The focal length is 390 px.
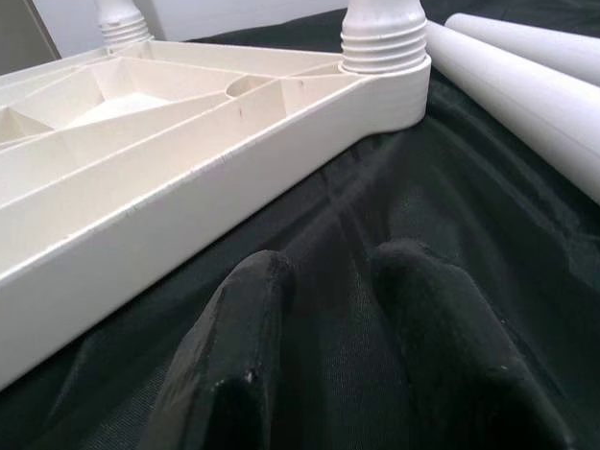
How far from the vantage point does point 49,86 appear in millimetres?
304

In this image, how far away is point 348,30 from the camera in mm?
191

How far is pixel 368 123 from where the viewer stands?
202mm

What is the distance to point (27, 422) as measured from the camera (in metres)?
0.108

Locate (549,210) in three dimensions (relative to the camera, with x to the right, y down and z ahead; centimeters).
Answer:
(9.2, -0.5, 14.2)

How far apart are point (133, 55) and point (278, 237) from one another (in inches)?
12.18

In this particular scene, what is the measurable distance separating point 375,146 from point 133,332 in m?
0.142

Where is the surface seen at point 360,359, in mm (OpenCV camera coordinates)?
(16, 36, 105)

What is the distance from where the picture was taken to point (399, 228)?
0.149 meters

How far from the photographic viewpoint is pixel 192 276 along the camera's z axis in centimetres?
14.5

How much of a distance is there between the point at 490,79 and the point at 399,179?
91 millimetres

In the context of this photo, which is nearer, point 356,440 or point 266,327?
point 266,327

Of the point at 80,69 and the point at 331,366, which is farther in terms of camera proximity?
the point at 80,69

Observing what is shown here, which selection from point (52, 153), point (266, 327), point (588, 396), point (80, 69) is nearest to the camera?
point (266, 327)

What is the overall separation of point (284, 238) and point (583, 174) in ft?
0.368

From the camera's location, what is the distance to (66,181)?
15.6cm

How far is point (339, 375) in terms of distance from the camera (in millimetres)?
102

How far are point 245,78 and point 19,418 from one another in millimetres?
195

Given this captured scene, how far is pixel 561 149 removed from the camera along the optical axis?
150mm

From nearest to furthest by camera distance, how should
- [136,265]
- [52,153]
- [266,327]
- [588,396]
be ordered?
[266,327]
[588,396]
[136,265]
[52,153]

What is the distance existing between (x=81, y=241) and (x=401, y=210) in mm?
115

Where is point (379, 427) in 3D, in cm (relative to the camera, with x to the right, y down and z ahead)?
(1.9, 4.9, 9.3)

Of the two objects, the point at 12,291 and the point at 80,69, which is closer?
the point at 12,291
